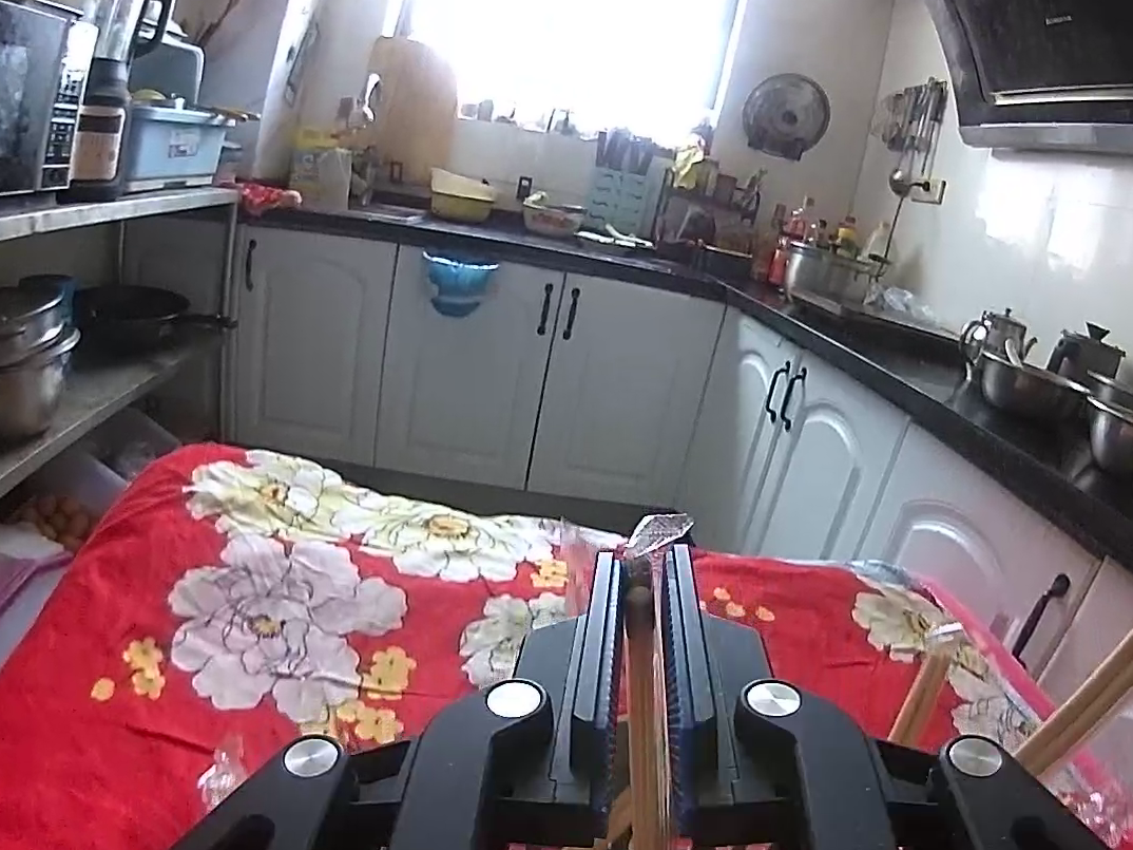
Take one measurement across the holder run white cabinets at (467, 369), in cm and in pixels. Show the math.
Actual size ~ 40.1 cm
Opposite edges: (383, 356), (543, 381)
Size in pixels = sqrt((543 - 383)**2 + (381 - 356)**2) = 162 px
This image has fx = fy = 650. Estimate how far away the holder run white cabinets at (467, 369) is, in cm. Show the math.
Distance from the camera = focal length * actual size / size in pixels = 650 * 40.1 / 162 = 160.9 cm
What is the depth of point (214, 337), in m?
1.286
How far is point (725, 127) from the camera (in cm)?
195.9
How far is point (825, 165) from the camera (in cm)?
202.9
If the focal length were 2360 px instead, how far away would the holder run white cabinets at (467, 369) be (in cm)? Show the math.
Distance from the camera = focal length * actual size / size in pixels = 2360 * 40.1 / 162 = 584.2 cm
